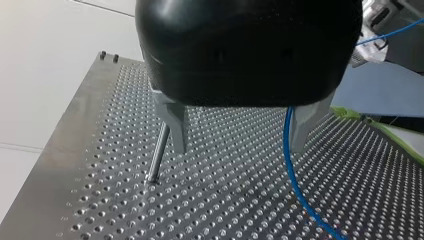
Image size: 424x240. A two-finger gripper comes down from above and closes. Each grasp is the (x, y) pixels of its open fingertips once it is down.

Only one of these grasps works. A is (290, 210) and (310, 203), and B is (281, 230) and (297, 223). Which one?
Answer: A

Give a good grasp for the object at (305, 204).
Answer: [[294, 215], [312, 203]]

